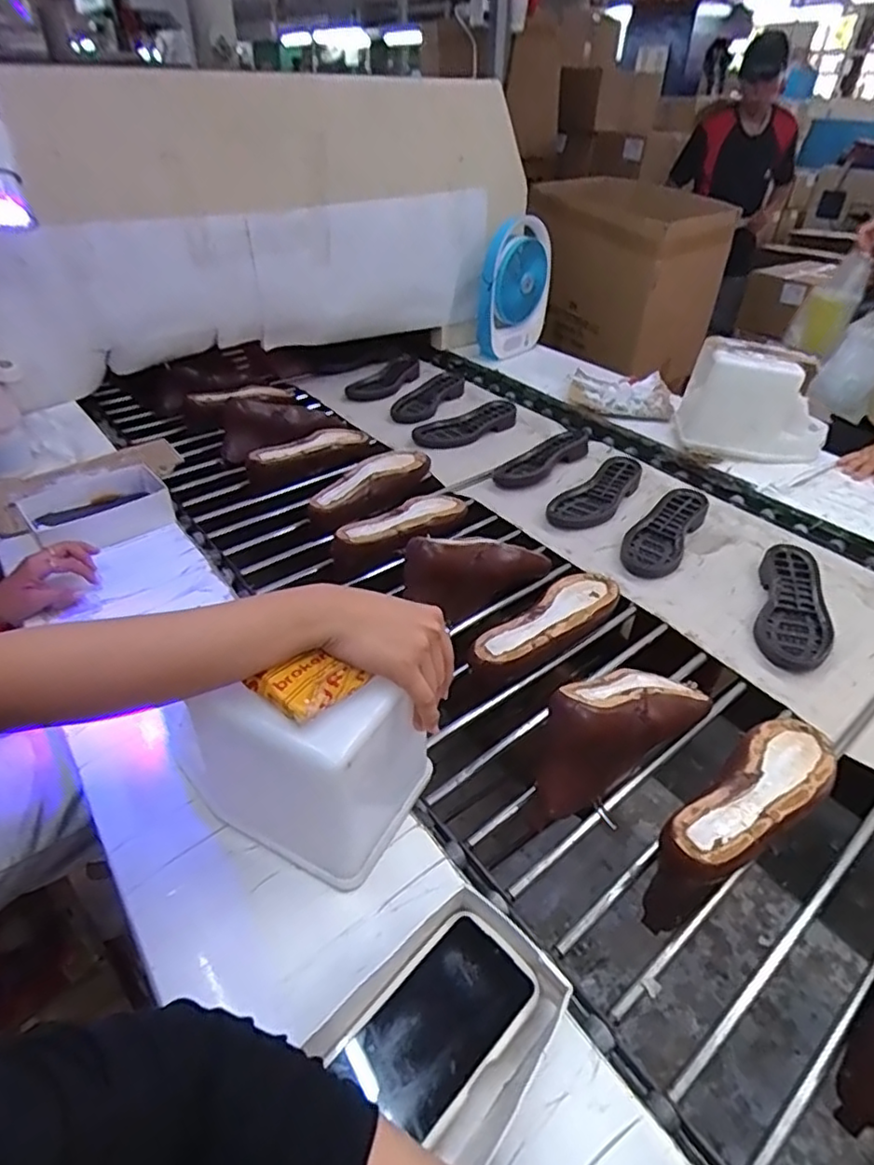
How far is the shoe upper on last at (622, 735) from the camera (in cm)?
64.2
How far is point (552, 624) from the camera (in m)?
0.744
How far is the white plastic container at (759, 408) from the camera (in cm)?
113.5
